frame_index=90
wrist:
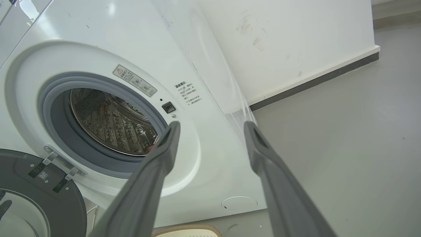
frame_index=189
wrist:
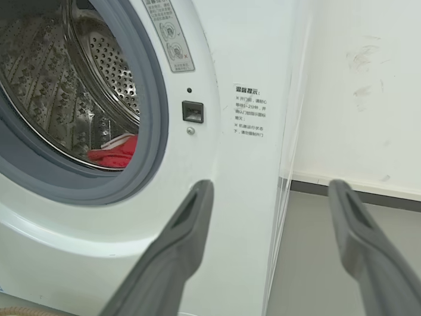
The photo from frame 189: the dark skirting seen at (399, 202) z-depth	34 in
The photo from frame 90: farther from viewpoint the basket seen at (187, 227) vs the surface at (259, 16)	The surface at (259, 16)
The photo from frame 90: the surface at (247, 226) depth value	21 in
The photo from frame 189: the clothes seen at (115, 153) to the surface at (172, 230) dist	21 in
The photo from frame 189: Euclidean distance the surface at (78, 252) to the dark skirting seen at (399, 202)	35 in
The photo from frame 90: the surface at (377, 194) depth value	17 in
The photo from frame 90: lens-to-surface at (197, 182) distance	18 in
